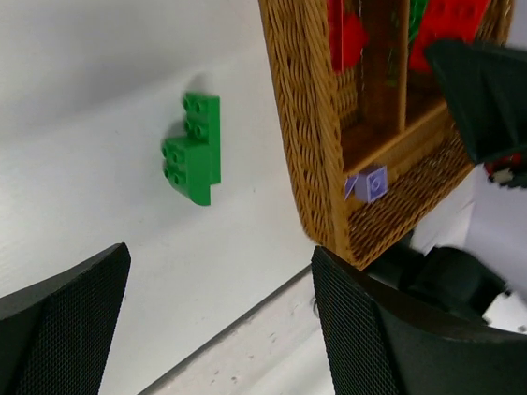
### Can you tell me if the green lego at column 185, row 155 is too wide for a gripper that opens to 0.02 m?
Yep

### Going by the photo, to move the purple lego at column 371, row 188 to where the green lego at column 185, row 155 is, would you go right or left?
Left

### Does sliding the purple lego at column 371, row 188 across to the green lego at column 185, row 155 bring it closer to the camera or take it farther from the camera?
Closer

